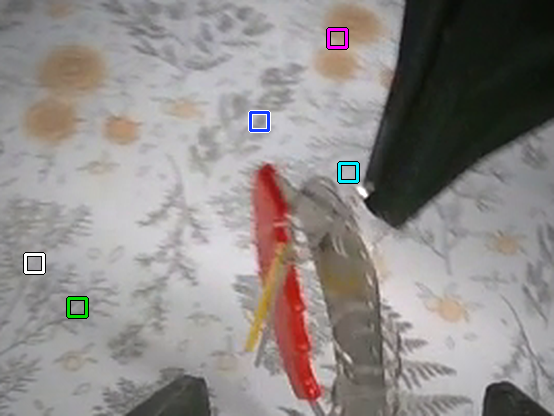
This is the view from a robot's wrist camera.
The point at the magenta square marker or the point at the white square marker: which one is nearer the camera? point at the white square marker
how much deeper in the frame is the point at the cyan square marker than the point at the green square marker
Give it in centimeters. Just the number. 6.8
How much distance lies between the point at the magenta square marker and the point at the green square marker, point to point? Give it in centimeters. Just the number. 25.0
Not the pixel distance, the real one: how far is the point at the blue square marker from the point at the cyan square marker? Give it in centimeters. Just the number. 6.2
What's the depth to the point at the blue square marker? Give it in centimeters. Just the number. 48.7
